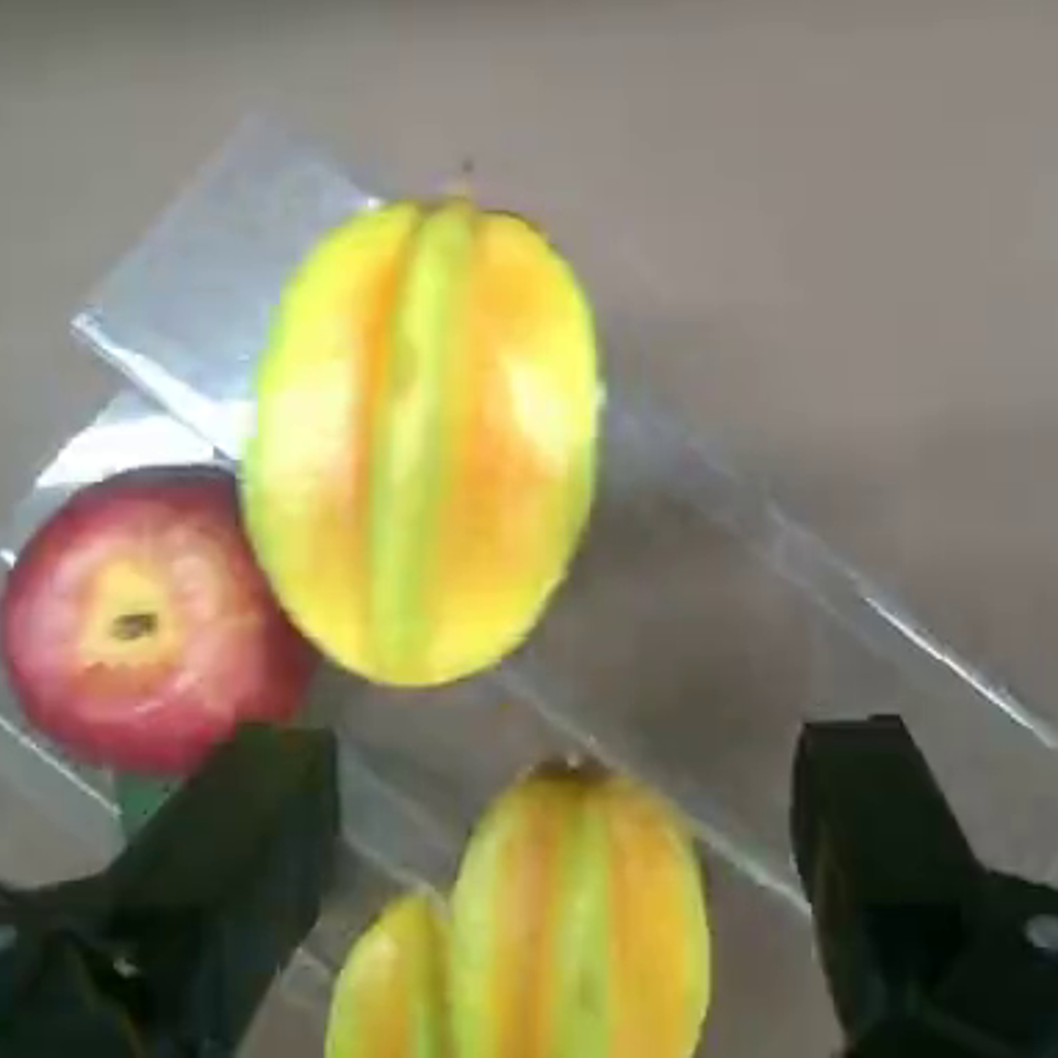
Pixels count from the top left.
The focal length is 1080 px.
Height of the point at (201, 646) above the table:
6.3 inches
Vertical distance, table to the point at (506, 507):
8.3 inches
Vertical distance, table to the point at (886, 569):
0.0 inches
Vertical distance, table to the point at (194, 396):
5.7 inches
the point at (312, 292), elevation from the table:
7.7 inches
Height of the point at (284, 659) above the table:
5.9 inches
